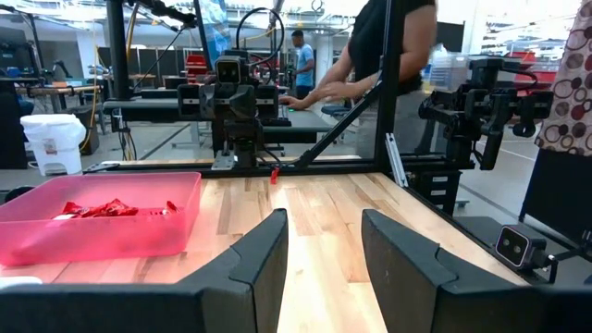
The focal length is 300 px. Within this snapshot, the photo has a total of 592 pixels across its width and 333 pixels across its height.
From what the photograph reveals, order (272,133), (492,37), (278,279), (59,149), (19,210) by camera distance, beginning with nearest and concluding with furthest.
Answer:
(278,279), (19,210), (272,133), (59,149), (492,37)

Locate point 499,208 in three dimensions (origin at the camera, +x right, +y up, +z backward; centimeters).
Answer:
(179.4, -35.0, -264.7)

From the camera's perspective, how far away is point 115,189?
1.814 feet

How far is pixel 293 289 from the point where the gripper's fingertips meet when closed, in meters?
0.285

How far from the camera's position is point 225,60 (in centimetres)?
55.8

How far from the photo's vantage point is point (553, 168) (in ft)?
7.454

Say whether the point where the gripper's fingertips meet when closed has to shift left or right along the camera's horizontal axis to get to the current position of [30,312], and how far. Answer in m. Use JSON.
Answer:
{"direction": "left", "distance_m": 0.042}

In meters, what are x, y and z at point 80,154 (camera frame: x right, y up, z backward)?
(-2.563, 0.169, -3.493)

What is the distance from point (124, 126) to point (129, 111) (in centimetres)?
7.7

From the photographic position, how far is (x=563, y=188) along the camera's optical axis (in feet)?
7.149

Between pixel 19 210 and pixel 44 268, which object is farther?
pixel 19 210

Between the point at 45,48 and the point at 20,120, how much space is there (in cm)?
148.8

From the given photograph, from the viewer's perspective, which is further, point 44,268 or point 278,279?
point 44,268

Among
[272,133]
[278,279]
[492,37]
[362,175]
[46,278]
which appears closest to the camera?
[278,279]

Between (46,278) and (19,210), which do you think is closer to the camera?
(46,278)

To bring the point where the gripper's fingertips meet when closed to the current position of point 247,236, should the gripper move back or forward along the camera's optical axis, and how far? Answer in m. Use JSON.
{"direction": "back", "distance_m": 0.028}

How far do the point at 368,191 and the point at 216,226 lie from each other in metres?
0.335

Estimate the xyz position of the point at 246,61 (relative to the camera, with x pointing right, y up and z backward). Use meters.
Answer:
(-0.106, 0.219, -0.607)

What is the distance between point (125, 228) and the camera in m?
0.395

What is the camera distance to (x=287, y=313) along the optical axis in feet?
1.072

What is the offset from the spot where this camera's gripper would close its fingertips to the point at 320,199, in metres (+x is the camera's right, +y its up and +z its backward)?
(0.035, -0.043, -0.515)

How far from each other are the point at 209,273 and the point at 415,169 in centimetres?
84.1

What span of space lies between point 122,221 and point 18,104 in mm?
4014

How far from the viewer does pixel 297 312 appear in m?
0.328

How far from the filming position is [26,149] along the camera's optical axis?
3.322m

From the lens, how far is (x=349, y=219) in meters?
0.540

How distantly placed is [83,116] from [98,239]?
3888 mm
